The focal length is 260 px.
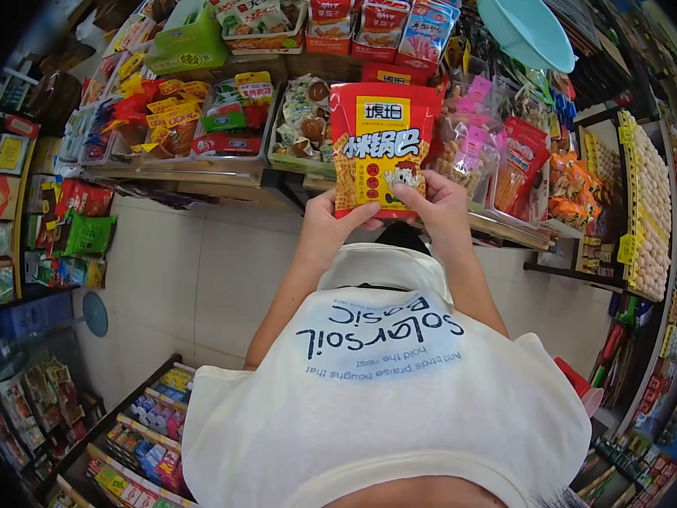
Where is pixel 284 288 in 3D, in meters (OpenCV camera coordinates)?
(-0.073, 0.047, 0.349)

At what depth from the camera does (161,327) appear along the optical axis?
1.487m

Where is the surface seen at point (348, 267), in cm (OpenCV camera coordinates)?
(1.6, 2.2, 44.4)

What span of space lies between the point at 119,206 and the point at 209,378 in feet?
6.280

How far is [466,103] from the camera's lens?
39.7cm

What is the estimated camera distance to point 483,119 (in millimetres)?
390

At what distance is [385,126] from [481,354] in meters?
0.265

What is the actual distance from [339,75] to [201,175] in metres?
0.411

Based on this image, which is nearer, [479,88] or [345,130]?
[345,130]

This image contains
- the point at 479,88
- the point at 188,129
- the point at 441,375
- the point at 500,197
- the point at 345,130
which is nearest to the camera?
the point at 441,375

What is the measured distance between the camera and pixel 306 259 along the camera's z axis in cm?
32.4

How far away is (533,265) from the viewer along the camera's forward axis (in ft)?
4.636

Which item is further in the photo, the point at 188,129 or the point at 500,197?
the point at 500,197

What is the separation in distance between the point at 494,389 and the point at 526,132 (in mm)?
513

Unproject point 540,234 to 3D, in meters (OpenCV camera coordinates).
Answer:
(0.570, -0.063, 0.576)

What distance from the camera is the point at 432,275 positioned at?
459 mm

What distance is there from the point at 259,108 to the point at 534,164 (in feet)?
1.936

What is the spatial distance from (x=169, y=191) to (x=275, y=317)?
2.901 feet

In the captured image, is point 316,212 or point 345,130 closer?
point 345,130

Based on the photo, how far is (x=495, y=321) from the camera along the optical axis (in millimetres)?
337

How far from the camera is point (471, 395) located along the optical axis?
17.2 cm

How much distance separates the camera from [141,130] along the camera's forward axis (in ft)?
1.396

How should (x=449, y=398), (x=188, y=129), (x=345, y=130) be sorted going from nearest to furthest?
(x=449, y=398)
(x=345, y=130)
(x=188, y=129)
